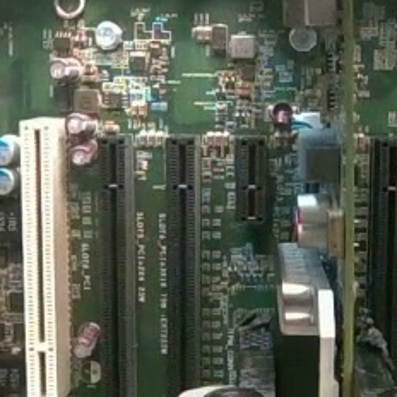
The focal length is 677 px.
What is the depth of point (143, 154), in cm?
20.6
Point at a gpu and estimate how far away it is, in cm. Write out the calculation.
Location: (307, 353)
Endpoints: (276, 386), (338, 386)
Span in pixels = 338 − 276 = 62 px
Real span ≈ 1.1 cm
Distance = focal length × real span ÷ span in pixels = 677 × 1.1 ÷ 62 = 12.0 cm
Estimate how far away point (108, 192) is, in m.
0.20
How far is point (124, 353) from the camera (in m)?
0.21
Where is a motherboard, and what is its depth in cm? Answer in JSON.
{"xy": [190, 64], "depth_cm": 20.4}
